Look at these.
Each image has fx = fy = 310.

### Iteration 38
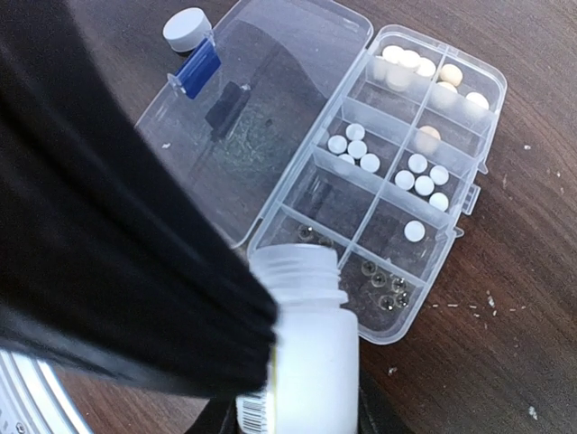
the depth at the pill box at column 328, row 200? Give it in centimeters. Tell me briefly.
Looks like 12.5 cm.

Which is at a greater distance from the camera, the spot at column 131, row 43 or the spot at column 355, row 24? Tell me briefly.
The spot at column 131, row 43.

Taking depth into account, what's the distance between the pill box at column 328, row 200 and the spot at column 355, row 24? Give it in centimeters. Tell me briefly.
10.3 cm or so.

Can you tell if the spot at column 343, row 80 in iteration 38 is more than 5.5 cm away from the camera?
Yes.

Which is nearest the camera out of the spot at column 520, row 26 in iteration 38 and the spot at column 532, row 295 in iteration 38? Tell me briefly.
Should be the spot at column 532, row 295 in iteration 38.


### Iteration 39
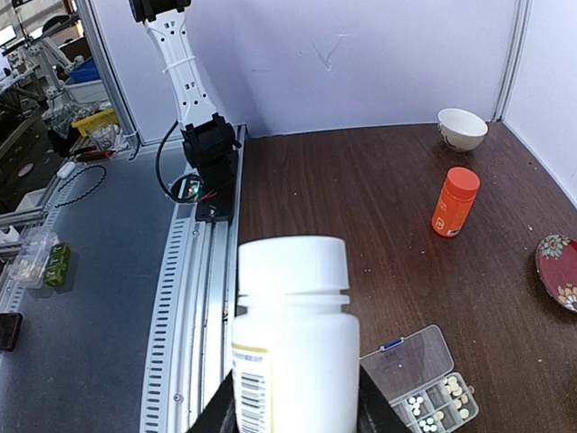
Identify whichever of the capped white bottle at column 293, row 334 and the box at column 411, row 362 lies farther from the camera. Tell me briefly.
The box, by depth.

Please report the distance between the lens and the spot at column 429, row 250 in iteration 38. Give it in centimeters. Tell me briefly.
Roughly 11.3 cm.

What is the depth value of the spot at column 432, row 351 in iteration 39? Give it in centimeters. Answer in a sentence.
The depth is 34.1 cm.

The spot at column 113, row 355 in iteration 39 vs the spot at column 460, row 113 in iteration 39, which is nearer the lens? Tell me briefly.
Looks like the spot at column 113, row 355 in iteration 39.

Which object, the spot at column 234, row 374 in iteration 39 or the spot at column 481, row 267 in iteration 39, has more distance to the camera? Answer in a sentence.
The spot at column 481, row 267 in iteration 39, it's more distant.

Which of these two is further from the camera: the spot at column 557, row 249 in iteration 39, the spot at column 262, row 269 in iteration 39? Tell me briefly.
Looks like the spot at column 557, row 249 in iteration 39.

